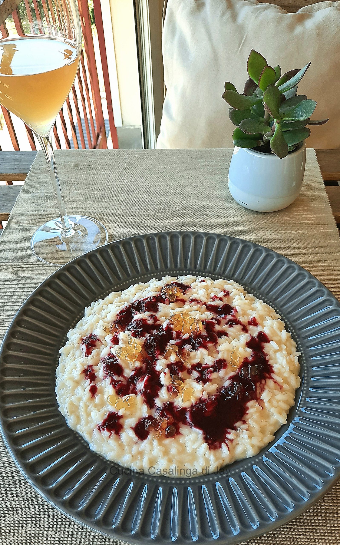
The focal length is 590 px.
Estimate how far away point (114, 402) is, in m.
0.44
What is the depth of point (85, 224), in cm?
63.8
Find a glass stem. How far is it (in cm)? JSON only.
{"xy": [55, 182], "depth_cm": 58.9}
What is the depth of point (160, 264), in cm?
55.5
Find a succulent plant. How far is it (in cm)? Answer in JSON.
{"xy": [270, 109], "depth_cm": 53.2}
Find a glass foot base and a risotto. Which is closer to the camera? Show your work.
Glass foot base: at (69, 243), depth ≈ 61.7 cm
Risotto: at (178, 375), depth ≈ 45.3 cm
Comparison: 45.3 < 61.7
Answer: risotto
